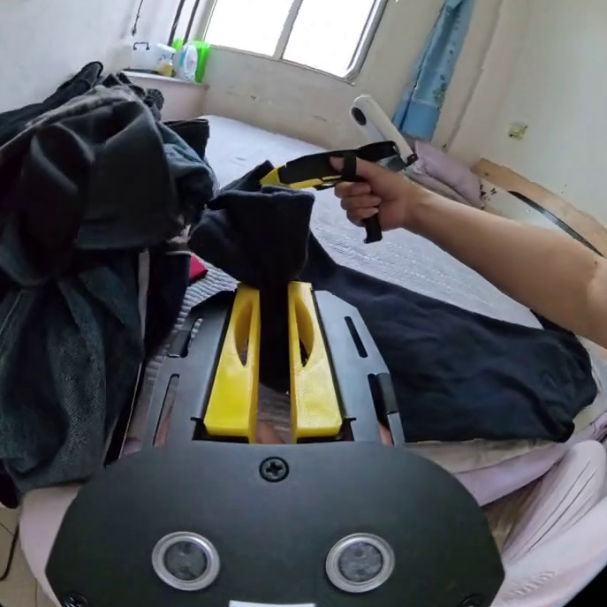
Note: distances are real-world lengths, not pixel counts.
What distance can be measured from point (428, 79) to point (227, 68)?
173.2 centimetres

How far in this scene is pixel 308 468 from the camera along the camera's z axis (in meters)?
0.051

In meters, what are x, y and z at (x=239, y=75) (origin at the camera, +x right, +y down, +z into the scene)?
(-0.522, -1.968, 1.527)

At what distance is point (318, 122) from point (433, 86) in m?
1.074

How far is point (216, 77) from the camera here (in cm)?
151.5

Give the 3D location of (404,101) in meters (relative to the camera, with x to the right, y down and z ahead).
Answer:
(0.905, -1.659, 1.565)

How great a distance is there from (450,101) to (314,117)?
133.9 cm

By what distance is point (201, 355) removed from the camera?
0.263 ft

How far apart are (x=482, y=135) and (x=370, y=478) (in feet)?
9.802

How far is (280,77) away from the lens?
5.130 feet

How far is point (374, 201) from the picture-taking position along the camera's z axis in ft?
0.910

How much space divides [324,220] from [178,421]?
1.623 feet

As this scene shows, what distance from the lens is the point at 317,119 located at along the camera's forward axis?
1804 millimetres

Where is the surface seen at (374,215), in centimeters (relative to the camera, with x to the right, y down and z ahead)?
(8.9, -10.7, 28.9)

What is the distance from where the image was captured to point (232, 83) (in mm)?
1567

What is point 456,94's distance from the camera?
1536 millimetres

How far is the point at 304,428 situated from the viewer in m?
0.066

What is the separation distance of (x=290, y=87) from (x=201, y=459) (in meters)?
2.454
